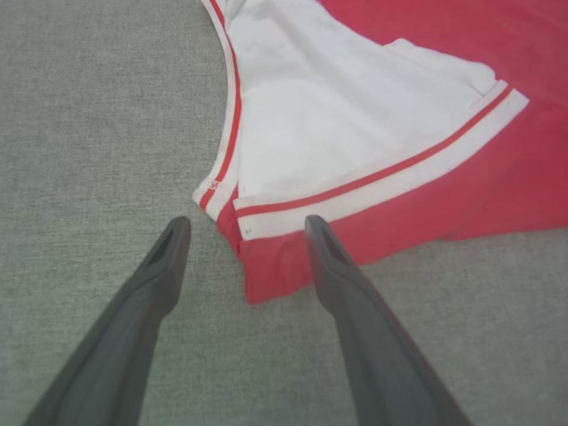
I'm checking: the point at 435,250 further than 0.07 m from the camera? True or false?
True
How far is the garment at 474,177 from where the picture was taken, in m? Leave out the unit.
0.153
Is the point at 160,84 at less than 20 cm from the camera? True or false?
True
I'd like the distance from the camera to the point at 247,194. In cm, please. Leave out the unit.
13.9
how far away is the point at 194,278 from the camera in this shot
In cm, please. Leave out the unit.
12.7
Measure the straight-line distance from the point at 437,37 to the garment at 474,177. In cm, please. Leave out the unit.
10.5
